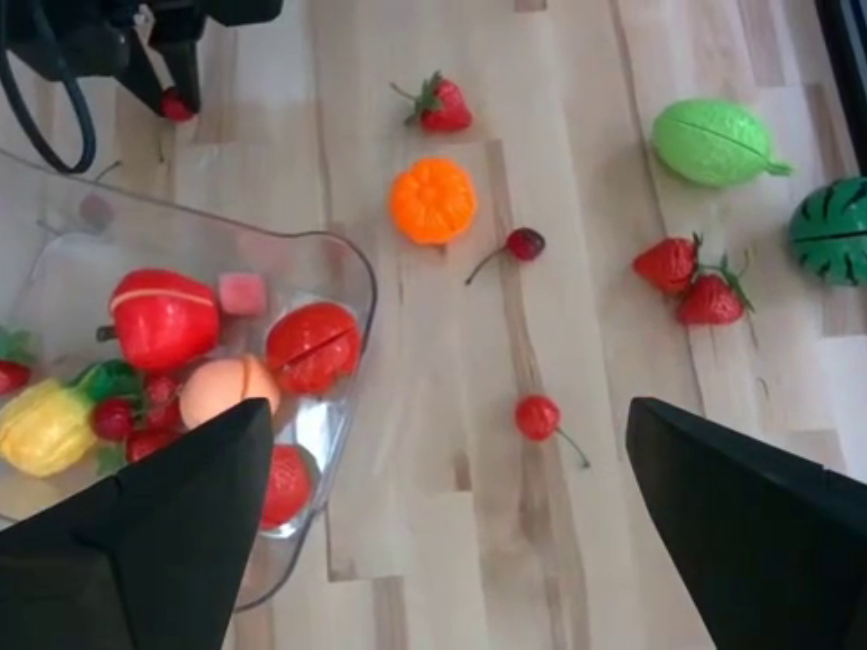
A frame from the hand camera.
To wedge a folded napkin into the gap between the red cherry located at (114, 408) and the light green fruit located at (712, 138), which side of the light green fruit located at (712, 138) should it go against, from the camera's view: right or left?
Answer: Left
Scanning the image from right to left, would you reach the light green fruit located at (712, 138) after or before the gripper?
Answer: Before
